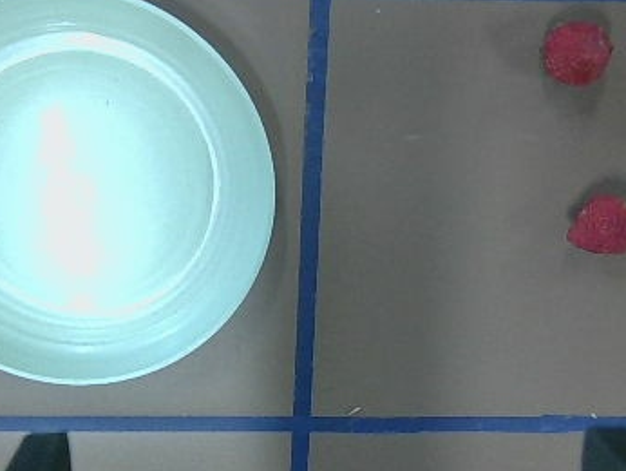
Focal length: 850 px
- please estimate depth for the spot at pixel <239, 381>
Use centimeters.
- That's 46.3 cm.
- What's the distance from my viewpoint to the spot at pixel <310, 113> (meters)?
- Estimated at 0.424 m.
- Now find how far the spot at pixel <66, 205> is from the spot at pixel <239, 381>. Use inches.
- ~5.3 in
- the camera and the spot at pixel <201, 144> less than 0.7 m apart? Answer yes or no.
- yes
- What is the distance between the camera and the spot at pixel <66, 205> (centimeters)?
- Depth: 41.9 cm.
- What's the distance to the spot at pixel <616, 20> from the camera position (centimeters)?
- Close to 42.5 cm.
